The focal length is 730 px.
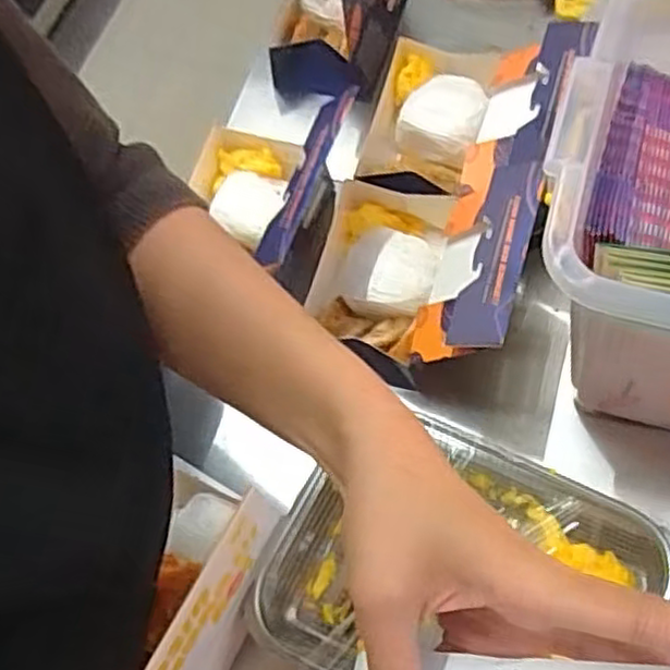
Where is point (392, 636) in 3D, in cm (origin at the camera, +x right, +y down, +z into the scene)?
(1.9, 9.9, 23.1)

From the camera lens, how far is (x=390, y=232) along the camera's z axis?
2.369ft

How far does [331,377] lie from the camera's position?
0.302 m

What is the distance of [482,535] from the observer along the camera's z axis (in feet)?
0.770

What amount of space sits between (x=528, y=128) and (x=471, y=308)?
0.182 meters

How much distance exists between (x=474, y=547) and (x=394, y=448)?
5.4cm

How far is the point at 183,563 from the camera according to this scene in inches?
23.59

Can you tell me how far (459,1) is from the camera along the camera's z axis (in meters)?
0.888

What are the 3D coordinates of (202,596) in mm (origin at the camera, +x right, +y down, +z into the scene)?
(-84, 174, 496)

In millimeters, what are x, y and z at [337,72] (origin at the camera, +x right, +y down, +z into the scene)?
(15, -259, 829)

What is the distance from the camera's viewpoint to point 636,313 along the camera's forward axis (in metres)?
0.426

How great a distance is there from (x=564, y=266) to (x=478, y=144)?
0.294 m

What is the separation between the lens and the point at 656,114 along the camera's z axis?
21.40 inches

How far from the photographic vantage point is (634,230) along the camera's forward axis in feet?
1.655

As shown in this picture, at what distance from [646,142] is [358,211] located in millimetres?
293

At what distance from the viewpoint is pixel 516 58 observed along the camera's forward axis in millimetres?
734
